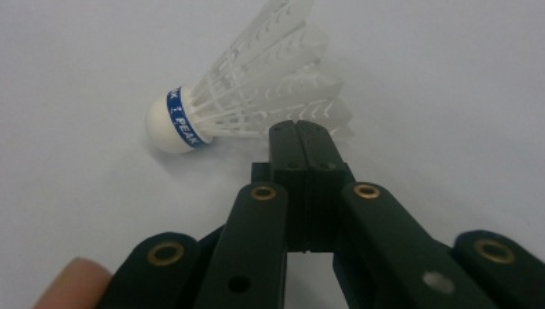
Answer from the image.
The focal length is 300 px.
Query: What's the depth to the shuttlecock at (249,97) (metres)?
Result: The shuttlecock at (249,97) sits about 0.108 metres away.
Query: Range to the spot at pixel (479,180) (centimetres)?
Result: Roughly 12.5 centimetres.
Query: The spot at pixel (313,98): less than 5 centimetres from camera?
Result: nope
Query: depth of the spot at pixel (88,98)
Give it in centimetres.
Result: That's 15.3 centimetres.
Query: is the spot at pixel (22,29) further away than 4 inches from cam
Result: yep
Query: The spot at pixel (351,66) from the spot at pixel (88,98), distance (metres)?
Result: About 0.137 metres, straight-line.
